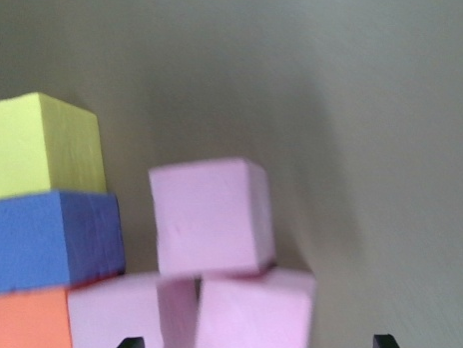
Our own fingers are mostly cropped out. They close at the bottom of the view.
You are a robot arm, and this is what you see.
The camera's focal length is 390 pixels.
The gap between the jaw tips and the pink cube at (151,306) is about 9.0 centimetres.
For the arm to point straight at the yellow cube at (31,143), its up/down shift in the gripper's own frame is 8.6 centimetres up.
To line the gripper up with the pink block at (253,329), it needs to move 0.6 centimetres to the left.
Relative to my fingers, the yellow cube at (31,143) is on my left.
